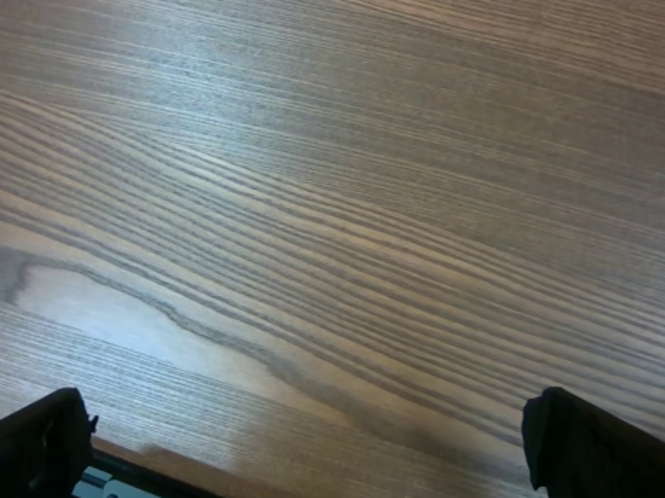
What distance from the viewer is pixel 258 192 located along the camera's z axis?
313mm

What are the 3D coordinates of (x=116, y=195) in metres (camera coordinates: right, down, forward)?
(-0.154, -0.038, 0.321)

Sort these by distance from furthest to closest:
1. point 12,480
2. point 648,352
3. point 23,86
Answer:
1. point 23,86
2. point 648,352
3. point 12,480

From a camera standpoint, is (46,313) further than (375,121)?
Yes

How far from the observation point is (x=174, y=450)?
0.330m

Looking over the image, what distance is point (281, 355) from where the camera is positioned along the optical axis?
1.047 feet

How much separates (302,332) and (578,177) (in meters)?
0.205

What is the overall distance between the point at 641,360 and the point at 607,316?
0.036 meters

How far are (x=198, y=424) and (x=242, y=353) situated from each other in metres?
0.063

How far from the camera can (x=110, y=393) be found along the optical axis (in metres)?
0.332

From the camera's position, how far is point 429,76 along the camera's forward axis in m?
0.299

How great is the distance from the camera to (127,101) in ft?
1.038

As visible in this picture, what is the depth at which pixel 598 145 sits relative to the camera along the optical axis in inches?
11.58

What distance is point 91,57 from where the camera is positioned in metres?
0.316

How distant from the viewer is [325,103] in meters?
0.306

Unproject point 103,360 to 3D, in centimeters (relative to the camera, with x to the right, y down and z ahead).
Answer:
(-16.8, 8.2, 33.0)

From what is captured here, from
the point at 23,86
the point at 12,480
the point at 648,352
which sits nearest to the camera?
the point at 12,480

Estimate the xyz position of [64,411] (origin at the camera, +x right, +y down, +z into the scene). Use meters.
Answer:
(-0.051, 0.031, 0.086)

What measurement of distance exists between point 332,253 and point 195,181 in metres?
0.107

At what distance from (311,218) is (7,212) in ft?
0.739

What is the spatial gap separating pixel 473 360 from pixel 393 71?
19.6 cm

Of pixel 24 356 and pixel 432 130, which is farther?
pixel 24 356
